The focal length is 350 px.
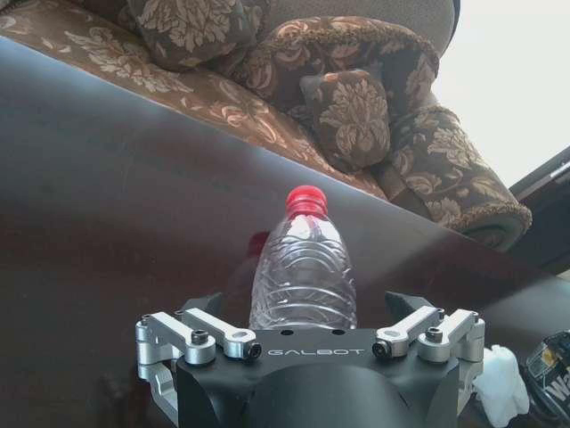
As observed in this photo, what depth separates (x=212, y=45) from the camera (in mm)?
1094

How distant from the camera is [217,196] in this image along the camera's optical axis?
295 mm

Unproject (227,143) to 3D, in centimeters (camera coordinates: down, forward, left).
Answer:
(-7.6, 35.6, 6.1)

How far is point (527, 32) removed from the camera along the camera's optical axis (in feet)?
5.578

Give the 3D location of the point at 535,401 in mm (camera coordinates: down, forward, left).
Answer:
(192, 366, -260)

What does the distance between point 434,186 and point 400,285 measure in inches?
39.98

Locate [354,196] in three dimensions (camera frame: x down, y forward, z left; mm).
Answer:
(-26, 411, -78)

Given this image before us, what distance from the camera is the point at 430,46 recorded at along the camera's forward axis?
1359 millimetres

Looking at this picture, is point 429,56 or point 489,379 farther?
point 429,56

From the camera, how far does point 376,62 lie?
1.325 metres

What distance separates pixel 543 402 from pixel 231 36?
1.172 m

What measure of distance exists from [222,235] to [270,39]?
1175mm

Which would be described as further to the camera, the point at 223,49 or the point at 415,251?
the point at 223,49

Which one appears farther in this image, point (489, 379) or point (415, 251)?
point (415, 251)

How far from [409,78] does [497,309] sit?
3.846 ft

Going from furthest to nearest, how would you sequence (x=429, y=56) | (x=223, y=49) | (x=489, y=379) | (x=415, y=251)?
(x=429, y=56) > (x=223, y=49) > (x=415, y=251) > (x=489, y=379)

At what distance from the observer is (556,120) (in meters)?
1.915

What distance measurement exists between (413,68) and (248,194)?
130.2cm

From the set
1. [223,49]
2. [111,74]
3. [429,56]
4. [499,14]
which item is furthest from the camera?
[499,14]

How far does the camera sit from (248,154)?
0.365 m

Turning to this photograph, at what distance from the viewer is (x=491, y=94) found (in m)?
1.949

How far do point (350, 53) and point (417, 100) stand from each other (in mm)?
363

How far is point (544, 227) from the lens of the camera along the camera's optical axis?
6.717 feet
